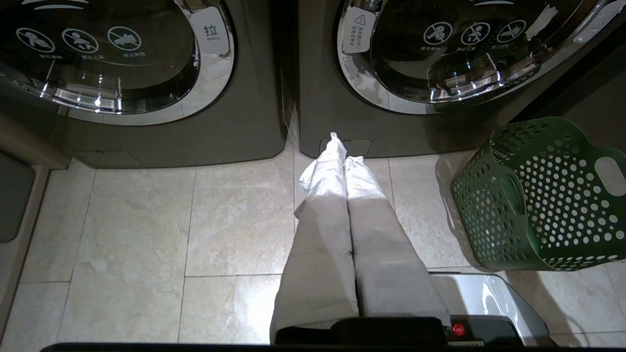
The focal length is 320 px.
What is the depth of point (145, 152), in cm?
98.0
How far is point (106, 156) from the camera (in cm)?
99.6
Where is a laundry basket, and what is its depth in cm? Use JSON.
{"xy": [542, 208], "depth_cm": 99.7}
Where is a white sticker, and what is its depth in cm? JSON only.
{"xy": [359, 20], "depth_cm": 57.3}
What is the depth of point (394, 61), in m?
0.692
